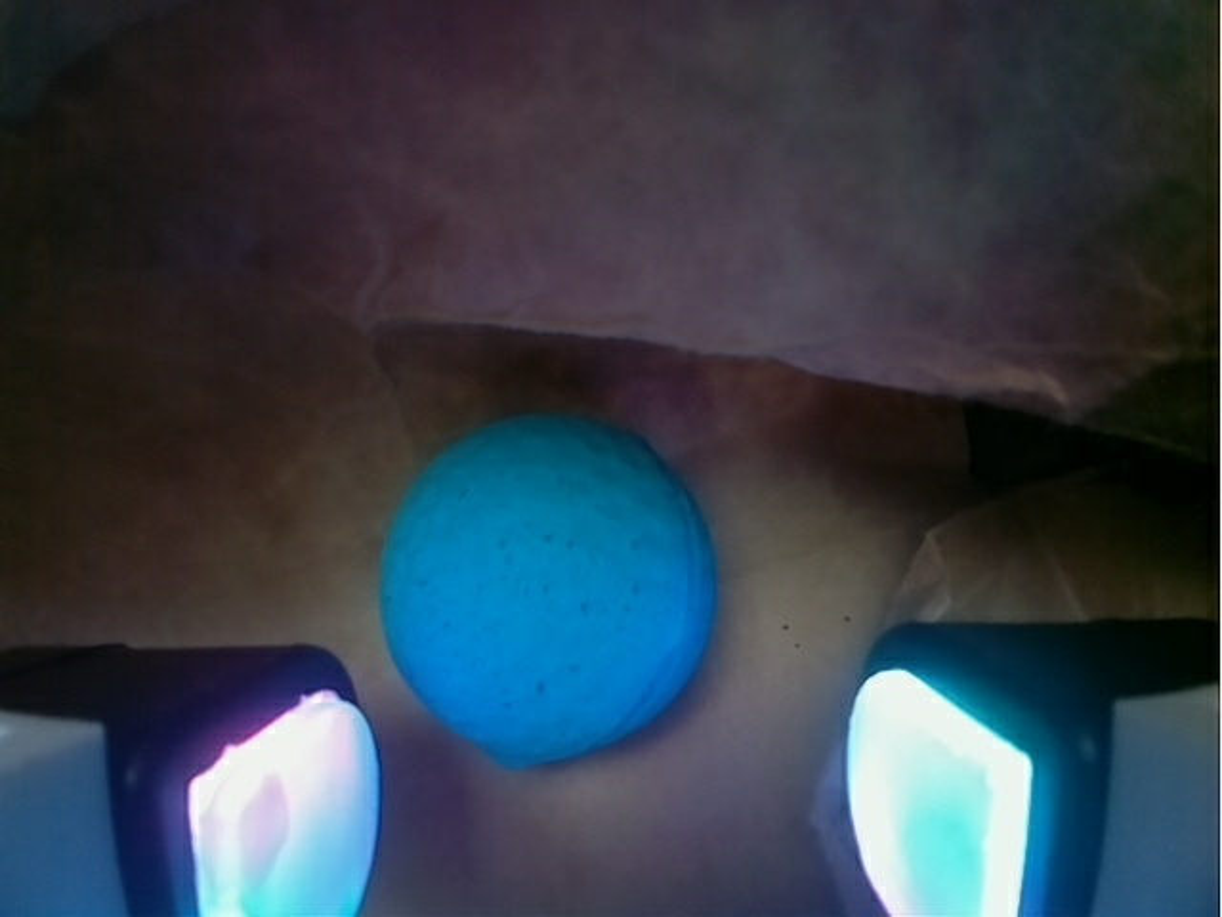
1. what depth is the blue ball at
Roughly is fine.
Somewhere near 63 millimeters.
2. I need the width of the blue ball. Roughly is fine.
Best guess: 37 millimeters.
